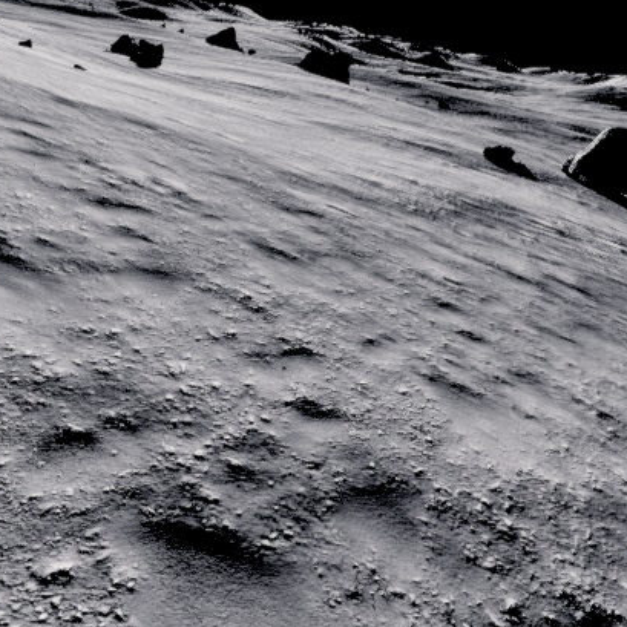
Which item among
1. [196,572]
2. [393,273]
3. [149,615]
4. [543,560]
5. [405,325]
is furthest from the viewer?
[393,273]

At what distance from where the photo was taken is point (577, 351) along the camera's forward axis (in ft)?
31.2

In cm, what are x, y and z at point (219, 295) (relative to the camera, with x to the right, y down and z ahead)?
(-127, -30, 714)

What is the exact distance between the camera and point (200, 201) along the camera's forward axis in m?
9.97

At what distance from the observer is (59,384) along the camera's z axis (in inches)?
191

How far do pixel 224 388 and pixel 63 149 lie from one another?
22.9ft

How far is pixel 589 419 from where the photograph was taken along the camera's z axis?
7458mm

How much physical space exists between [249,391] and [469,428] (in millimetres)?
2875

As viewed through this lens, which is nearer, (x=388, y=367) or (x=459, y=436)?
(x=459, y=436)

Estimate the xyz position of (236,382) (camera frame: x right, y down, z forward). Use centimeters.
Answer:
(-81, 73, 572)

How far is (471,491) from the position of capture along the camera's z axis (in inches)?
213

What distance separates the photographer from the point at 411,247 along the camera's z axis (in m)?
11.8

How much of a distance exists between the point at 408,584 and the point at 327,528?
0.82m

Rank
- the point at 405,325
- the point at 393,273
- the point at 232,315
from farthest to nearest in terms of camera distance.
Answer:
1. the point at 393,273
2. the point at 405,325
3. the point at 232,315

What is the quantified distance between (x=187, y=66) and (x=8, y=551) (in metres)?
64.0

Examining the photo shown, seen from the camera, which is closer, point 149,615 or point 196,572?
point 149,615

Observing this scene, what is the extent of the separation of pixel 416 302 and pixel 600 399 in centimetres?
358

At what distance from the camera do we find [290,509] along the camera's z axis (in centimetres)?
458

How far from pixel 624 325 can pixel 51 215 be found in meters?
12.5

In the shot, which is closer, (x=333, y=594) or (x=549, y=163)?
(x=333, y=594)

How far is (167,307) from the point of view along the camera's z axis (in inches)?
255

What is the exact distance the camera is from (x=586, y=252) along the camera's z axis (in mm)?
17836

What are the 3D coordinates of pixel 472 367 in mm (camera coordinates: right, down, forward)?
(2593, 842, 7779)
